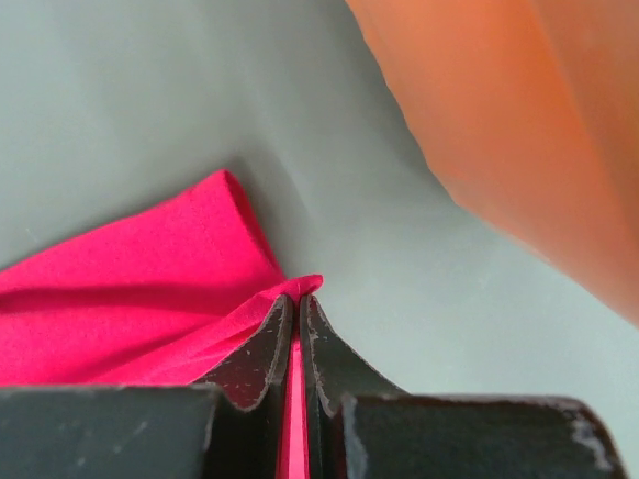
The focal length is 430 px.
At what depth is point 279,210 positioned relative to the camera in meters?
0.187

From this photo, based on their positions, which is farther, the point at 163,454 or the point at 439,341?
the point at 439,341

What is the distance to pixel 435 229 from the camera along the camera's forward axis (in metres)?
0.190

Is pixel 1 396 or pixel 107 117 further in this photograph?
pixel 107 117

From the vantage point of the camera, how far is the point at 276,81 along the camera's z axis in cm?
17.6

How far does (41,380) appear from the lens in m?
0.191

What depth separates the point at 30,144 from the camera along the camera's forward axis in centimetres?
17.9

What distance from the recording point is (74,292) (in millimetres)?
187

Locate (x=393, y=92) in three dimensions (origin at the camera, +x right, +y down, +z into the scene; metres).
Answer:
(0.030, -0.059, 0.175)

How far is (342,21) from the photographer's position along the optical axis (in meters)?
0.172

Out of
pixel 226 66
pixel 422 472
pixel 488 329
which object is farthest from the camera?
pixel 488 329

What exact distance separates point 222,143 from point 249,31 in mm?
46

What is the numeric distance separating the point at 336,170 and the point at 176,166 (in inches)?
2.70

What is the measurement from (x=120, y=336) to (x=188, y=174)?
0.256ft

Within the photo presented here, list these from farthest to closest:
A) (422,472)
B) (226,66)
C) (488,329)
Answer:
(488,329), (226,66), (422,472)

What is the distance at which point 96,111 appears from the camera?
17.7 centimetres

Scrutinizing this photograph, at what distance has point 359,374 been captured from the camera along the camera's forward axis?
0.083 meters

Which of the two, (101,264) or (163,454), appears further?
(101,264)

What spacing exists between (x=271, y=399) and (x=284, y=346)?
3.1 cm

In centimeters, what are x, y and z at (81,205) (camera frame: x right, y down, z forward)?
(-10.4, -1.5, 18.5)

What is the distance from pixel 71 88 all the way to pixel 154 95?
0.113ft

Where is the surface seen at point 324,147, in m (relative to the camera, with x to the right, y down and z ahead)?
(0.002, -0.039, 0.182)

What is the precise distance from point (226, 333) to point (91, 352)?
0.063 m
